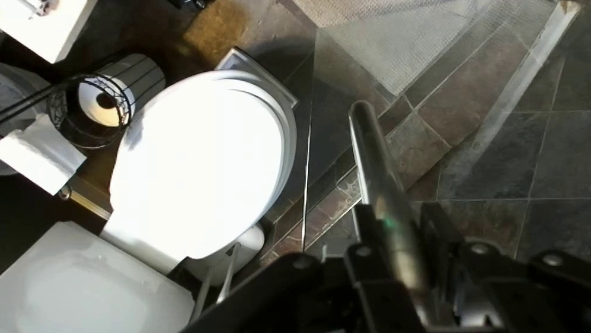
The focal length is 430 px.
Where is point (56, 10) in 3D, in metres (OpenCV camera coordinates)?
(-0.283, -0.184, 0.541)

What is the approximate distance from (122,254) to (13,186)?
0.38 meters

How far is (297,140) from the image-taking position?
4.570 ft

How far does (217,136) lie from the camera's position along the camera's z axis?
0.96 meters

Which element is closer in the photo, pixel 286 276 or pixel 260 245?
pixel 286 276

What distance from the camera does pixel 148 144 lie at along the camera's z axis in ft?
3.23

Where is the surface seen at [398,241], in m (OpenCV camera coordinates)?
(0.037, 0.027, 0.155)

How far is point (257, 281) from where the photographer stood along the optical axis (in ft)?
0.37

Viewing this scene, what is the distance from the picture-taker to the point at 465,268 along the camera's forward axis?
11.7 centimetres

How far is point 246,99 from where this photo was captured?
3.035 feet

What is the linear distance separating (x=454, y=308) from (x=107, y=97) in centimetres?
106.7

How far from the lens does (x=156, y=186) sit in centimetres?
102.9

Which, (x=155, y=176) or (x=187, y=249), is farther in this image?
(x=187, y=249)

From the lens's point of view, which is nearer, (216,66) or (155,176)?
(155,176)

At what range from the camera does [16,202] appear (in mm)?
1207

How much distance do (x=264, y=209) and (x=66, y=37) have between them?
592 millimetres

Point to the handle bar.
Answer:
[373,152]

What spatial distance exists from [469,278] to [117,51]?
50.22 inches
